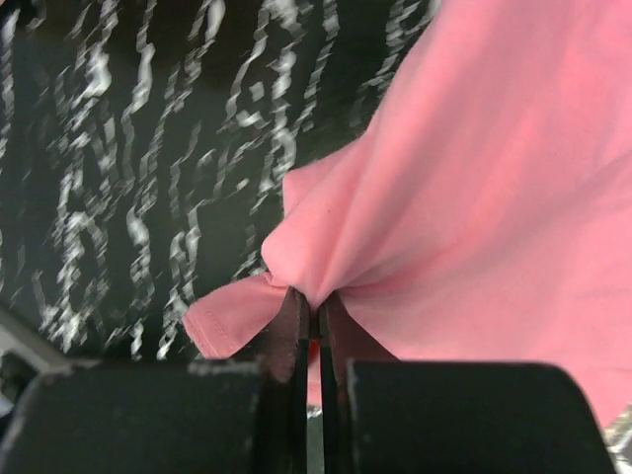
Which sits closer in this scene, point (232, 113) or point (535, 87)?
point (535, 87)

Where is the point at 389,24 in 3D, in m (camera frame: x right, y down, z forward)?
(0.043, -0.133, 0.235)

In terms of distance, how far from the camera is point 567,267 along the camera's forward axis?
21.0 cm

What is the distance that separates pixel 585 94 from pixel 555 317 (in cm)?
11.9

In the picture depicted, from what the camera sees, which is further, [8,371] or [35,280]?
[8,371]

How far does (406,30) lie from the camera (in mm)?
232

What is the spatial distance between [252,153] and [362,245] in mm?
163

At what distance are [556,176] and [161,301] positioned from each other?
0.320 meters

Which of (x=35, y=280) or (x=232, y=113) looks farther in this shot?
(x=35, y=280)

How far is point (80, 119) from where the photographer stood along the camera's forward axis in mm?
353

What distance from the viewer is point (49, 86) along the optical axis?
0.362 metres

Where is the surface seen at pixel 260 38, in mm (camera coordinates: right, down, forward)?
(-42, -143, 270)

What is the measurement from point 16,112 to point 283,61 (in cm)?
30.8

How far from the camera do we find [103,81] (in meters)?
0.334

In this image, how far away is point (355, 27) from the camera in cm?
24.3

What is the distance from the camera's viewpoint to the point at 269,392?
42 millimetres

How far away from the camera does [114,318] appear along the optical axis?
1.252 ft

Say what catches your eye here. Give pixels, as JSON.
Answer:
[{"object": "pink t-shirt", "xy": [474, 178]}]
